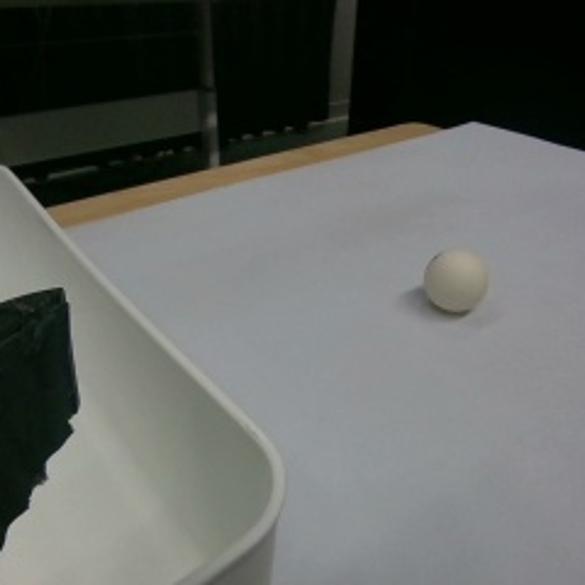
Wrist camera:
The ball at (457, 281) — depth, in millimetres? Roughly 323 millimetres from the viewpoint.
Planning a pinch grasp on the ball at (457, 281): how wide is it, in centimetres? Probably around 4.0 centimetres.
